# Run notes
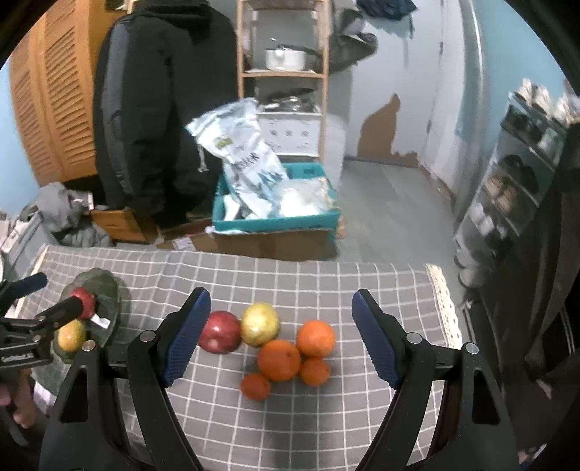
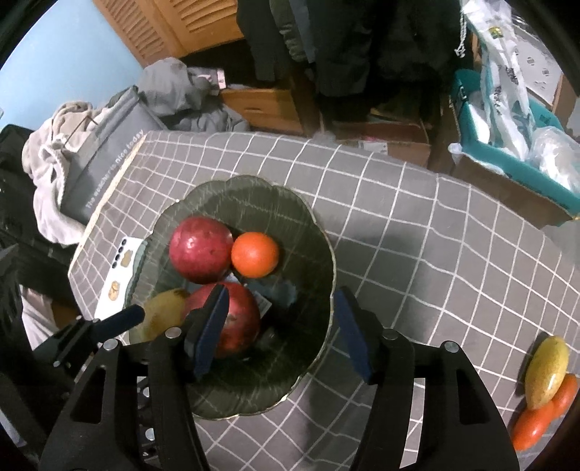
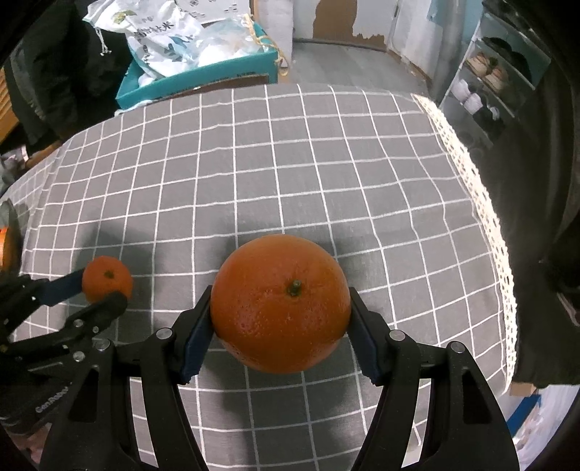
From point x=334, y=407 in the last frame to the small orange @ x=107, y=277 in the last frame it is 192mm.
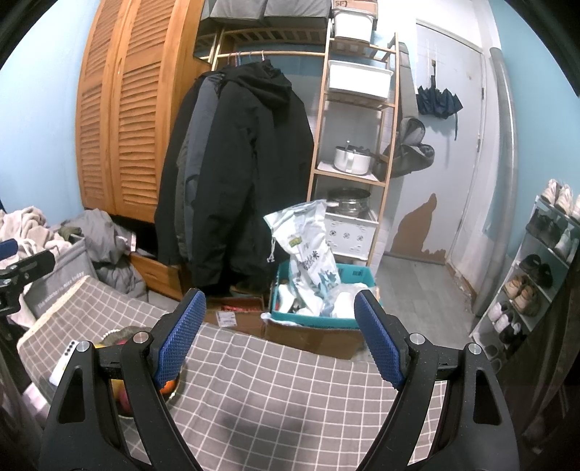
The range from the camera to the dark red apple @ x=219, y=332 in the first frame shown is 298mm.
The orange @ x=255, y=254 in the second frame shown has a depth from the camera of 199mm.
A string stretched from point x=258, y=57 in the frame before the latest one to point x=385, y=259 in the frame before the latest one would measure 421mm.
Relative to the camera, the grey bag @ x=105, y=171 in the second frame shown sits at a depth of 390mm.
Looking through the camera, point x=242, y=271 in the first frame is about 434mm away.
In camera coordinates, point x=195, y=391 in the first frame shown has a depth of 273mm.
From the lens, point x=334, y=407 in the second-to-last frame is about 126mm away.
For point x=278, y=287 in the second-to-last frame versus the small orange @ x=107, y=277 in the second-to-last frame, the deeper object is the small orange @ x=107, y=277 in the second-to-last frame.
